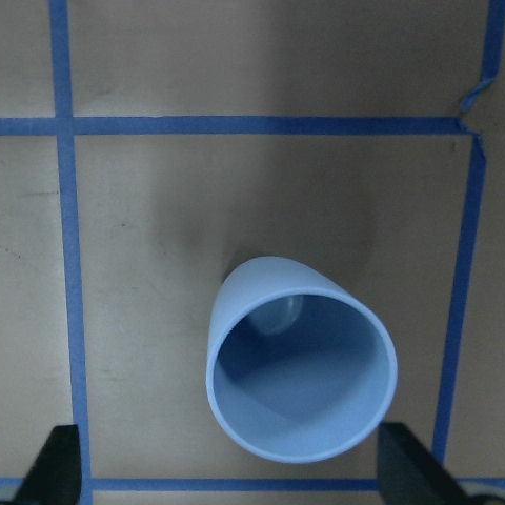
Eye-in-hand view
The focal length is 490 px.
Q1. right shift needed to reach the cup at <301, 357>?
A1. Yes

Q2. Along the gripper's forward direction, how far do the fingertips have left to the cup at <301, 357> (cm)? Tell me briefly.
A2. Approx. 12 cm.

